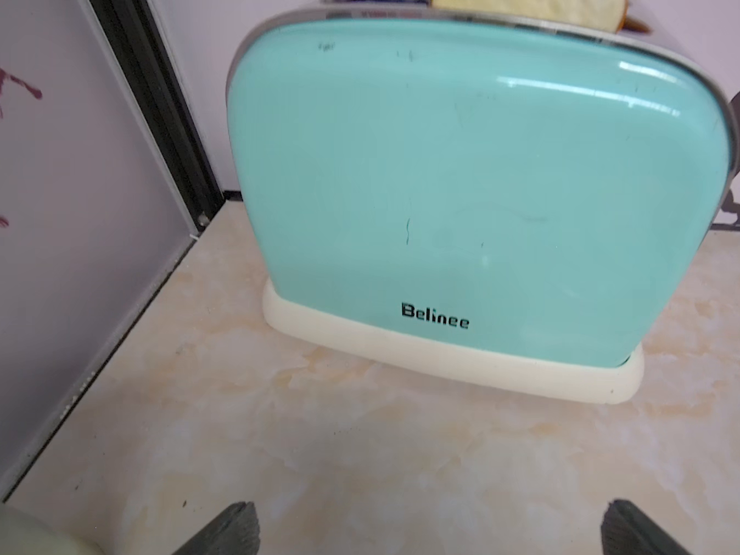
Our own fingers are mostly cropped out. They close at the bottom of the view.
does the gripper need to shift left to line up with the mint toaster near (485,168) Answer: No.
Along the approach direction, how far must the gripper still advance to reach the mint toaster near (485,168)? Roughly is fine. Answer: ~4in.
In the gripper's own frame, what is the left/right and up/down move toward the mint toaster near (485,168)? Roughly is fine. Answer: Right by 1in, then up by 3in.
